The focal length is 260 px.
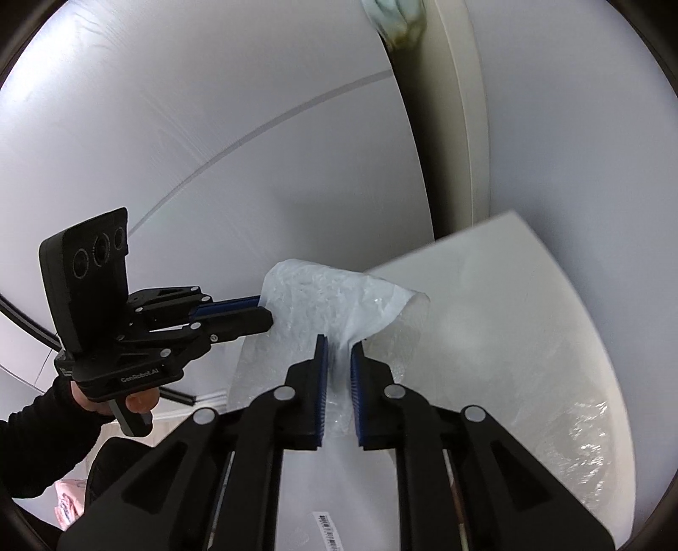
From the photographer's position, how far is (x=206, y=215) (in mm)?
306

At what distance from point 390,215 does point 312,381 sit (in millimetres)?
327

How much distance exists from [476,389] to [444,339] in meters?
0.05

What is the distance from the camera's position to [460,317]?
0.18 metres

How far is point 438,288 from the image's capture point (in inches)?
8.03

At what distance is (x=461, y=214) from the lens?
0.38 metres

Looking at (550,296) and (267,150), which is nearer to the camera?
(550,296)

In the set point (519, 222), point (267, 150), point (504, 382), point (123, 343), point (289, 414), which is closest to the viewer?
point (289, 414)

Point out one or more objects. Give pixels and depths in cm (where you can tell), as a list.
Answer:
- bubble wrap [326, 297]
- table [487, 318]: 17.2 cm
- crumpled clear plastic film [580, 437]

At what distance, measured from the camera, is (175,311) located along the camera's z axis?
138 millimetres

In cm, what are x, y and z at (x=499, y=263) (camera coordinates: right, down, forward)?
(13.9, -1.8, 18.9)

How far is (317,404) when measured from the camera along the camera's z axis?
7.9cm

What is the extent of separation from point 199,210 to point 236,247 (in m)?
0.08

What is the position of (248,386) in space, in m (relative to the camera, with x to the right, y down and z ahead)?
(-0.063, 0.074, 0.172)

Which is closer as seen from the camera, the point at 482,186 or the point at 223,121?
the point at 223,121

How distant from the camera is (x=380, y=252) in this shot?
1.414 feet

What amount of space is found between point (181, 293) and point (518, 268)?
0.837 feet

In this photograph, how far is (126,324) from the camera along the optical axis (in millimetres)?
108
